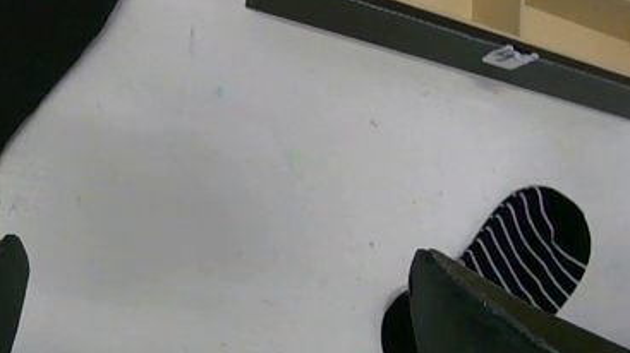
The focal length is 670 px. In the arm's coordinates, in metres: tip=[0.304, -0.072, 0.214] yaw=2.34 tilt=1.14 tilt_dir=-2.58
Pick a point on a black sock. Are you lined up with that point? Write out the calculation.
Black sock: pixel (533, 245)
Where the gripper would land, going straight down: (59, 294)
Error right in the picture: about 0.305 m
Error up in the picture: about 0.040 m
Picture right, in the arm's axes = (cos(yaw), sin(yaw)) = (cos(2.34), sin(2.34)) = (-0.696, 0.718)
Picture up, in the arm's axes = (-sin(yaw), cos(yaw)) = (-0.718, -0.696)
Move = error right * picture right + error up * picture up = 0.305 * (-0.696, 0.718) + 0.040 * (-0.718, -0.696) = (-0.241, 0.191) m
New position = tip + move = (0.304, -0.072) + (-0.241, 0.191) = (0.063, 0.119) m
Length of the move = sqrt((-0.241)^2 + 0.191^2) = 0.308 m
Lined up (within 0.02 m)? 0.308 >= 0.02, so no
